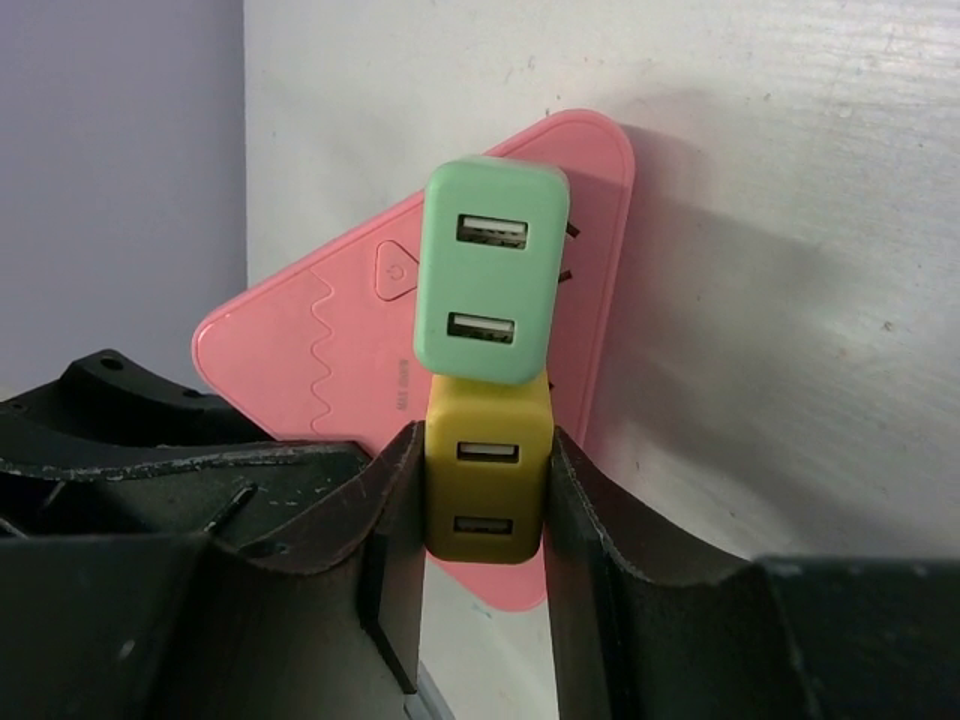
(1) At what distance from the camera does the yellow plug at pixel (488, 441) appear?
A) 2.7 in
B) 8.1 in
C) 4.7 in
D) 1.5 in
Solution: C)
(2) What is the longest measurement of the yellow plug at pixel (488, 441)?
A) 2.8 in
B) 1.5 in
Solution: B)
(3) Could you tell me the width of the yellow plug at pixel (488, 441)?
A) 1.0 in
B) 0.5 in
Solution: A)
